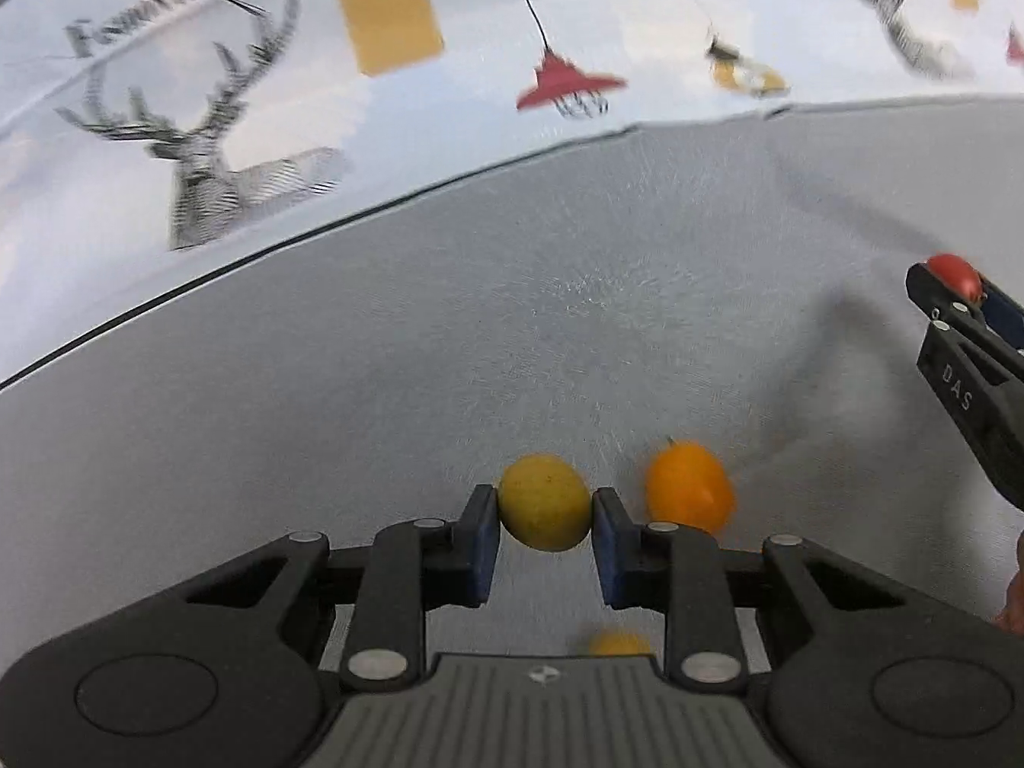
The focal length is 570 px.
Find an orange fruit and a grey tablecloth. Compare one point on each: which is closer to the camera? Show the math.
Orange fruit: at (688, 487), depth ~ 20.5 cm
Grey tablecloth: at (488, 327), depth ~ 26.3 cm
Depths: 20.5 < 26.3
Closer to the camera: orange fruit
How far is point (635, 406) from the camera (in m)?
0.246
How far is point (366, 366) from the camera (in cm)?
25.4
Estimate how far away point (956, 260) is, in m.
0.219
